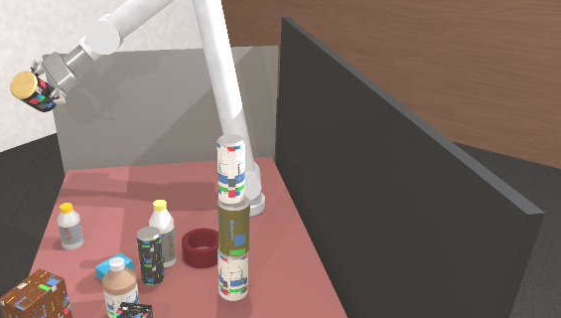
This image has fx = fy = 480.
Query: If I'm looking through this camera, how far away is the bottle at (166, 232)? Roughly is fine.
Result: 110 cm
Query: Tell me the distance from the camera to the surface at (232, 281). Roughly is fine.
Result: 103 cm
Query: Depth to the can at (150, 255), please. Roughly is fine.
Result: 104 cm
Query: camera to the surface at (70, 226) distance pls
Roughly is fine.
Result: 116 cm
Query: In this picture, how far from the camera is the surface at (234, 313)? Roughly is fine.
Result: 102 cm
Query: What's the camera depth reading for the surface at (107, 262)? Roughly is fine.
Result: 110 cm
